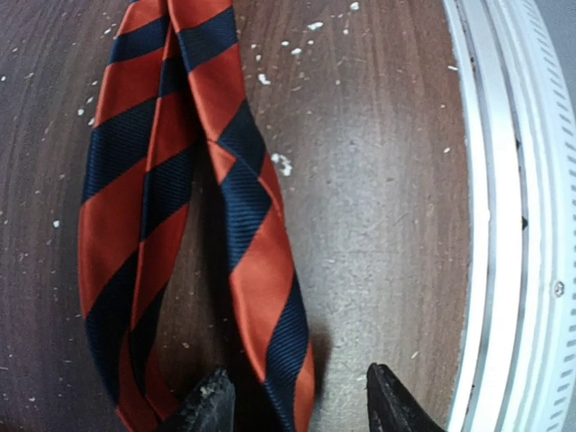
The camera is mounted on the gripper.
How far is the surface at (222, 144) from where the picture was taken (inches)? 3.6 inches.
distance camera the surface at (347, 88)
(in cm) 13.5 centimetres.
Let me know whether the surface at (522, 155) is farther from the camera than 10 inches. No.
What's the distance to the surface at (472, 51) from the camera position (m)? 0.153 metres.
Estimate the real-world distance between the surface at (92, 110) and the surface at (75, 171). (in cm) 3.1 centimetres.
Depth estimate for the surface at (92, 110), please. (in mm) 115 millimetres.
